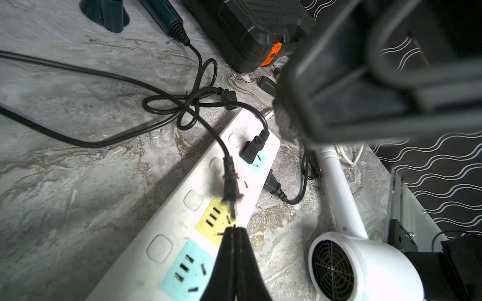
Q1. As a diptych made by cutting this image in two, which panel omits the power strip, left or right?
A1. right

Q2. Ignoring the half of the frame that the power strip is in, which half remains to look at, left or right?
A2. right

